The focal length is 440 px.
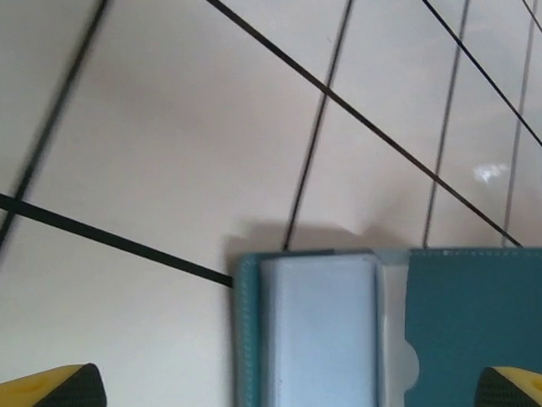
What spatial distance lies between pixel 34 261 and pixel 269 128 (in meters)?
0.102

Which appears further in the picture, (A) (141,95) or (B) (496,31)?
(B) (496,31)

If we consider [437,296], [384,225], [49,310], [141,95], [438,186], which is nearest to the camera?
[49,310]

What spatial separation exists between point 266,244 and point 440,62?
180 mm

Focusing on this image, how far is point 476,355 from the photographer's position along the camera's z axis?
0.550 ft

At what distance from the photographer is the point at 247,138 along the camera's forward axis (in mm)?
179

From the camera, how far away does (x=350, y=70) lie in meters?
0.222

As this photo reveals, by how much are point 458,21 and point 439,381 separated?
23.4cm

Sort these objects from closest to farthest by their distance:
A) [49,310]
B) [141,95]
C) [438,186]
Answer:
[49,310]
[141,95]
[438,186]

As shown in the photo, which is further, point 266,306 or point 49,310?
point 266,306

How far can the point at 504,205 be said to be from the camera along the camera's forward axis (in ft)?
1.056

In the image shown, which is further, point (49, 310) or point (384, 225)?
point (384, 225)

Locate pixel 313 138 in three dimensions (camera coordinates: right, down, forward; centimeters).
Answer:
(2.0, -2.9, 20.2)

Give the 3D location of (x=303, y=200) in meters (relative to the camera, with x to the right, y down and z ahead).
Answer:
(0.015, -0.001, 0.195)

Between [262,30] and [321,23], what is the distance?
0.038m

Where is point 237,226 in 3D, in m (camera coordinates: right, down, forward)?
(-0.013, 0.009, 0.173)

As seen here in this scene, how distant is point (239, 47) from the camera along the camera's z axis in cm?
18.0

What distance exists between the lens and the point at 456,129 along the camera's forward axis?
284mm

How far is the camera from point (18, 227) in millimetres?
126

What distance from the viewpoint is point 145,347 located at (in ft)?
0.479

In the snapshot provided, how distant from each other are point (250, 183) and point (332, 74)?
74mm

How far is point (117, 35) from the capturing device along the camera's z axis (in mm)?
149

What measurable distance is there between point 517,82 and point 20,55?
1.150 feet
